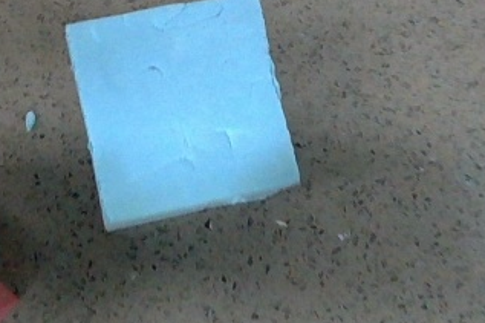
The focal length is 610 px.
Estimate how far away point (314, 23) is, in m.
0.254
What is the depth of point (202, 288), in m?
0.224
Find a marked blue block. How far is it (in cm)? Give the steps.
Location: (176, 80)
Edges: (162, 6), (203, 209)
Apparent size = √((203 − 162)² + (209 − 6)²) = 207 px
Actual size ≈ 6.2 cm
Distance from the camera = focal length × actual size ÷ apparent size = 610 × 6.2 ÷ 207 = 18.3 cm
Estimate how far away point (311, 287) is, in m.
0.228
